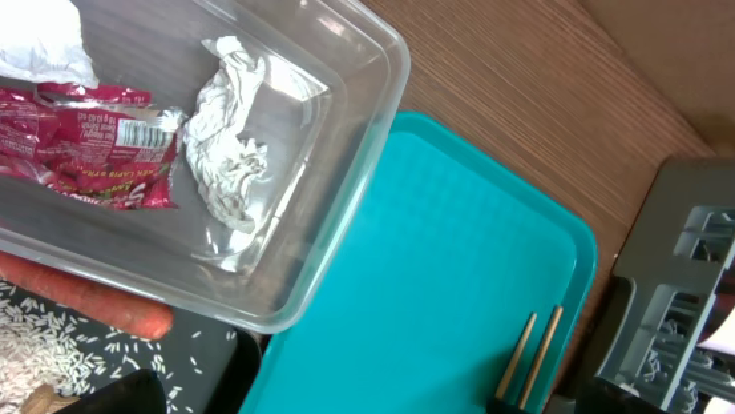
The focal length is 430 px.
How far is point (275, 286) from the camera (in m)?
0.292
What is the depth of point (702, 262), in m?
0.430
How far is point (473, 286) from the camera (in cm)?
41.4
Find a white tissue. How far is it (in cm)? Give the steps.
Pixel: (226, 159)
Edges: (225, 37), (225, 224)
Size in pixels = 224 - 37 = 187 px
Real size ~ 11.8 cm
Distance from the camera = focal length * real size / size in pixels = 430 * 11.8 / 187 = 27.1 cm
